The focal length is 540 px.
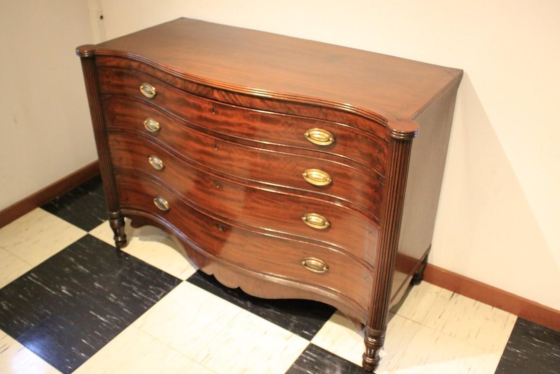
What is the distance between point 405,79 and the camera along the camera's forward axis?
62.5 inches

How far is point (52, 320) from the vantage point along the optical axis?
1.87 metres

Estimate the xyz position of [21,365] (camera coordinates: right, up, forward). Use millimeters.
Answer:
(-823, -567, 1705)

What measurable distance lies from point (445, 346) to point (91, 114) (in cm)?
146

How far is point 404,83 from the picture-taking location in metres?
1.56

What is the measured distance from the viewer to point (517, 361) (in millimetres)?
1724

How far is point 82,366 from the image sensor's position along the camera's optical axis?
169cm

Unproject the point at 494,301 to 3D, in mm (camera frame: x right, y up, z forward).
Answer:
(776, -415, 1939)

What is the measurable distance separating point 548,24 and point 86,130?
6.73 feet

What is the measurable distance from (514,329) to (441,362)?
326 mm

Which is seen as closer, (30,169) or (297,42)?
(297,42)

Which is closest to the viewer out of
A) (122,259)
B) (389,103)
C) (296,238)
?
(389,103)

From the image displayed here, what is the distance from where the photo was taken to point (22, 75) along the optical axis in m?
2.28

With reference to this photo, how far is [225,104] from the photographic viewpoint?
157 cm

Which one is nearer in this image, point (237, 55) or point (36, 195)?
point (237, 55)

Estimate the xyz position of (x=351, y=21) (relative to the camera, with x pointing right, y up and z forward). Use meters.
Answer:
(0.24, 0.56, 1.82)

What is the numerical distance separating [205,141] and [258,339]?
68cm

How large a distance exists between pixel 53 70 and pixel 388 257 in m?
1.76

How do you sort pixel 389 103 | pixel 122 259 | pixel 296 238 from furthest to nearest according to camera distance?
pixel 122 259 > pixel 296 238 > pixel 389 103

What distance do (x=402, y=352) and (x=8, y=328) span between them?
134 cm

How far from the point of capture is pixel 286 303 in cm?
193

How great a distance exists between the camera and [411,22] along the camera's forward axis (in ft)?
5.60
